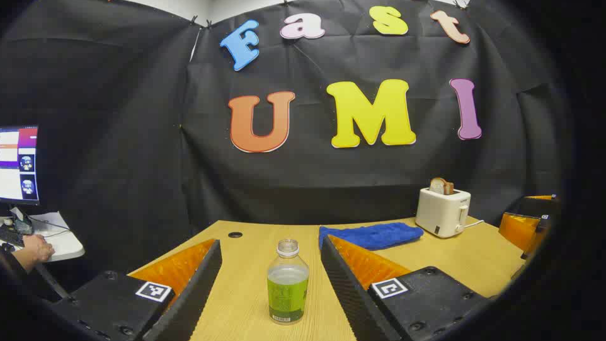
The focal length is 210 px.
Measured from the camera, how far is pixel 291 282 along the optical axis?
20.1cm

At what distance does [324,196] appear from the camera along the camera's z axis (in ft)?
2.228

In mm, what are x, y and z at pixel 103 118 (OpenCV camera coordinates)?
(-676, -196, 413)

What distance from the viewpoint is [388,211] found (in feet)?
2.233

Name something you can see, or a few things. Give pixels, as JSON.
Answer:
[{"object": "water bottle", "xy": [287, 283]}]

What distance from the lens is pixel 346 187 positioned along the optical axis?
66.6cm

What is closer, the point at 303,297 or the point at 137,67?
the point at 303,297

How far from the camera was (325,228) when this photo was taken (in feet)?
2.001

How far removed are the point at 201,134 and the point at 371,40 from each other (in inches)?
32.32

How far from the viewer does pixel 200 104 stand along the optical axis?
2.322ft

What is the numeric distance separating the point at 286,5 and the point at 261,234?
3.705 ft

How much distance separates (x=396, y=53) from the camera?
2.053 ft

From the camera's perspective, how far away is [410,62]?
0.626 metres

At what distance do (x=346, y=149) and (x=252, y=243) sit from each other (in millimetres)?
447

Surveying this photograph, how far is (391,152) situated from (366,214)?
10.19 inches

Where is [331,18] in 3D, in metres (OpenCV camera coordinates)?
(0.163, -0.735, 0.637)

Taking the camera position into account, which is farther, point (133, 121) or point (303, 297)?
point (133, 121)
